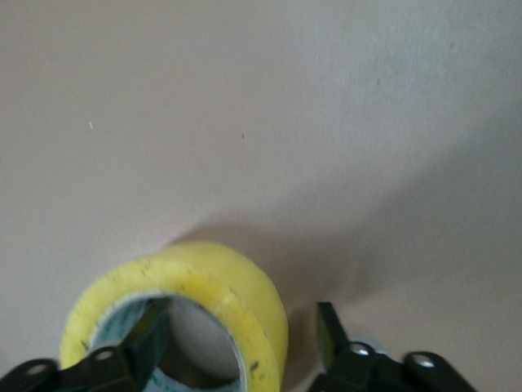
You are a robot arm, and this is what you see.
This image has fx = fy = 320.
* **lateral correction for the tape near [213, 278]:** 1.1 centimeters to the left
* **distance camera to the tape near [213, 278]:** 14.1 centimeters
